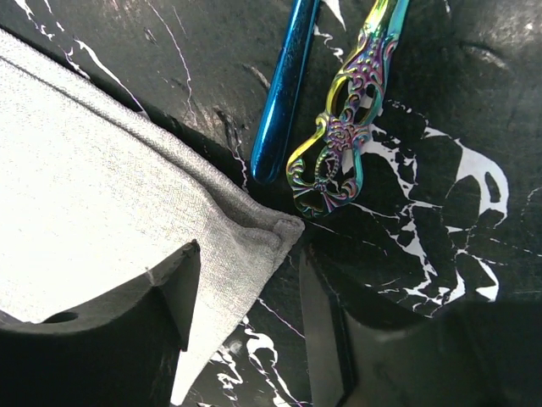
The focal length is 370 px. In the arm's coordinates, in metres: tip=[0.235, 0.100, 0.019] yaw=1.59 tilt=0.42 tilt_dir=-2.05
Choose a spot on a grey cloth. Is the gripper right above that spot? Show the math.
Grey cloth: at (60, 192)
Where the gripper would land: (251, 242)
Error right in the picture ~ -0.105 m
Error up in the picture ~ -0.004 m
Picture right, in the arm's axes = (cos(yaw), sin(yaw)) = (cos(1.59), sin(1.59)) = (-0.019, 1.000)
Picture up, in the arm's axes = (-sin(yaw), cos(yaw)) = (-1.000, -0.019)
Move = error right * picture right + error up * picture up = -0.105 * (-0.019, 1.000) + (-0.004) * (-1.000, -0.019) = (0.006, -0.105) m
Goal = tip + move = (0.235, 0.100) + (0.006, -0.105) = (0.241, -0.005) m
Distance to move = sqrt(0.006**2 + (-0.105)**2) = 0.105 m
Lined up (within 0.02 m)? 0.105 >= 0.02, so no
